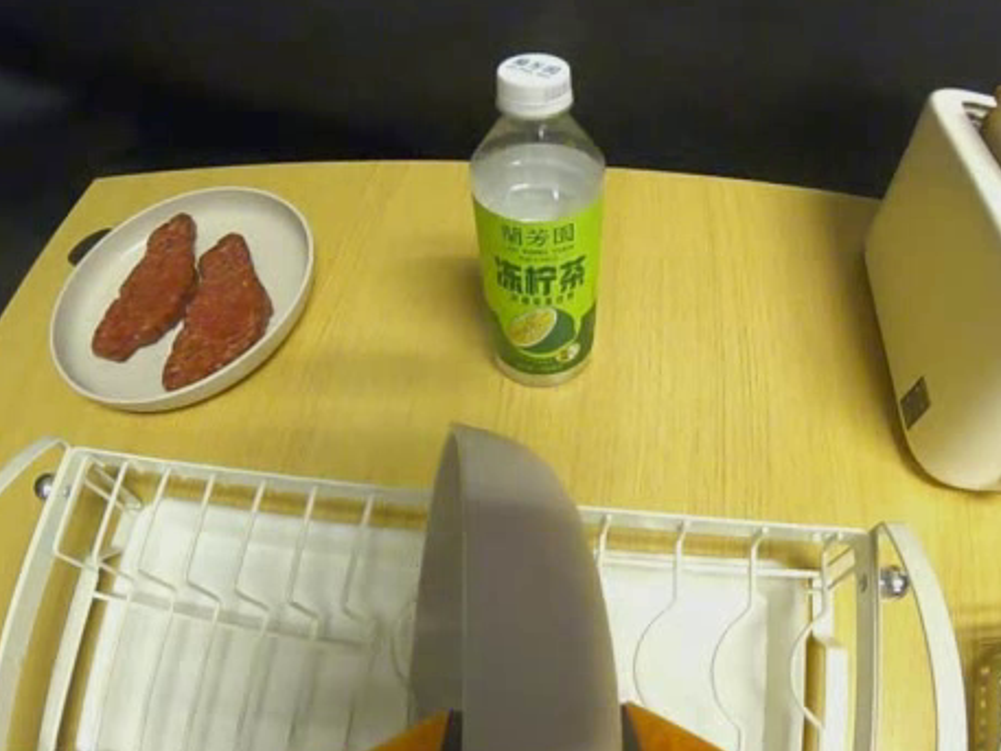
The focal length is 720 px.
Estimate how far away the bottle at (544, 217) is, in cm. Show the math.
Real span ≈ 5.5 cm
Opposite edges: (474, 217), (601, 217)
Span in pixels = 601 - 474 = 127 px
Distance from the camera = focal length * real span / span in pixels = 720 * 5.5 / 127 = 31.2 cm
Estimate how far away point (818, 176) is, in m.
0.551
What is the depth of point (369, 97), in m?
0.496
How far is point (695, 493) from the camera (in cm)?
38.0
